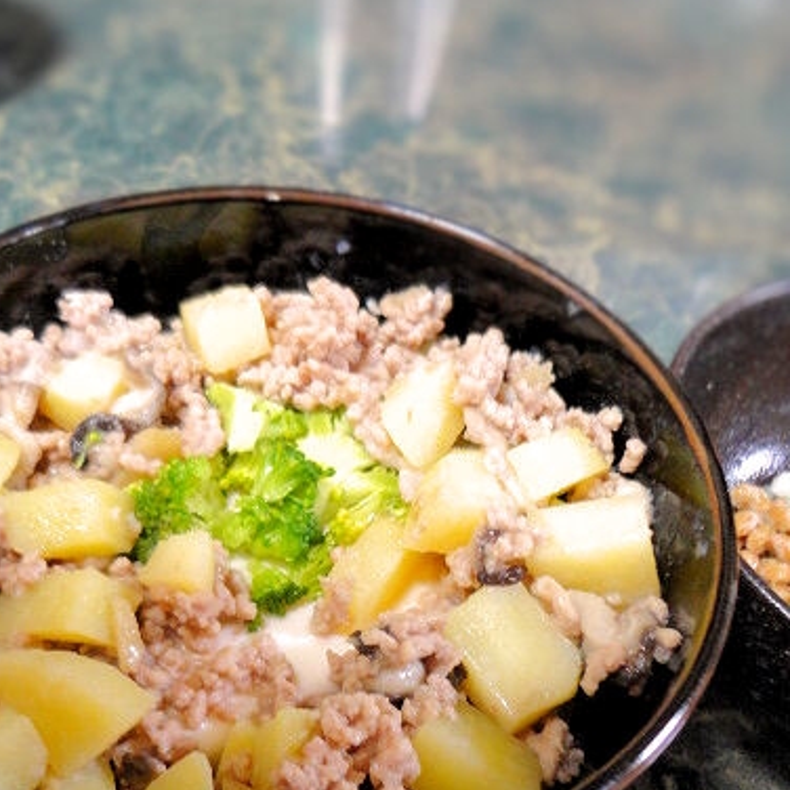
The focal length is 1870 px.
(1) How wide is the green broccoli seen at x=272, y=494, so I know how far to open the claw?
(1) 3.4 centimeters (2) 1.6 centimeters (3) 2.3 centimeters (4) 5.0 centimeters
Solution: 4
